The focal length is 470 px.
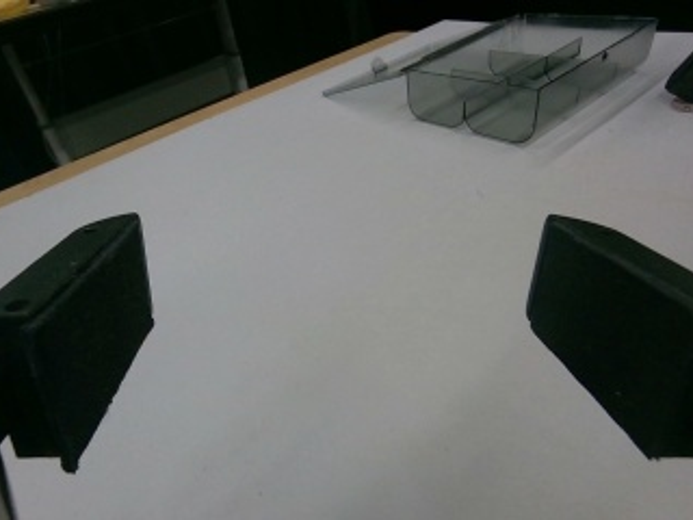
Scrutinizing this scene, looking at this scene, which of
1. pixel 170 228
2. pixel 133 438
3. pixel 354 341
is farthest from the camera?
pixel 170 228

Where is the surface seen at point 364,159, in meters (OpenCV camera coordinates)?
(0.014, -0.082, 0.385)

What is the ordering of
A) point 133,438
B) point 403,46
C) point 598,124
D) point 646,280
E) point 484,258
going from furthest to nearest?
1. point 403,46
2. point 598,124
3. point 484,258
4. point 133,438
5. point 646,280

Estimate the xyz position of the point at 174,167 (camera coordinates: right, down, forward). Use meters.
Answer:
(-0.160, -0.085, 0.421)

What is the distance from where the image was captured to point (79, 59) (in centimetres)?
128.7

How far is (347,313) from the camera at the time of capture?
0.246 metres

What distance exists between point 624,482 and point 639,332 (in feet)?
0.393

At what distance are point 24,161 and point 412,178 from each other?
1462mm

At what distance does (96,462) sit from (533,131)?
13.75 inches

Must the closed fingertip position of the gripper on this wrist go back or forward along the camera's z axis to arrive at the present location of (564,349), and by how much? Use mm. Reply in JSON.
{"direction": "back", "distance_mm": 18}

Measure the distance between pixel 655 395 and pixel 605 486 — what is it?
0.115 m

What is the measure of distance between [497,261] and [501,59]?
0.318 metres

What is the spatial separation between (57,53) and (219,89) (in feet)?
1.541

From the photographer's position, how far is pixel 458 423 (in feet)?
0.622

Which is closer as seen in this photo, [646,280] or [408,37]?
[646,280]

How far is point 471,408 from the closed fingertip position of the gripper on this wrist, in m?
0.109

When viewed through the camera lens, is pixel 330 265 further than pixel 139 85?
No

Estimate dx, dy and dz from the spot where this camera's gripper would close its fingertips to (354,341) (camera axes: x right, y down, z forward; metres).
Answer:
(0.003, 0.033, 0.117)

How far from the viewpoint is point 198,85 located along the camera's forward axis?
1.435m

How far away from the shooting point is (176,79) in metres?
1.397

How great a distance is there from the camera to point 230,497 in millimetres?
173

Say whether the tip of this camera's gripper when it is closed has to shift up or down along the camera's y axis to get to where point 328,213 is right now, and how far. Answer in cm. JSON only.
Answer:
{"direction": "up", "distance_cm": 3.9}

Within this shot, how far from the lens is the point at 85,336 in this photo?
73 millimetres

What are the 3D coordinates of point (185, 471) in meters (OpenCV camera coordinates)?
(-0.065, 0.085, 0.183)

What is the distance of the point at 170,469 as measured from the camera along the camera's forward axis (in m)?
0.184

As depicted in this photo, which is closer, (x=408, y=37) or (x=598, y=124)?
(x=598, y=124)

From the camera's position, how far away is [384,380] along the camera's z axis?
20.9cm
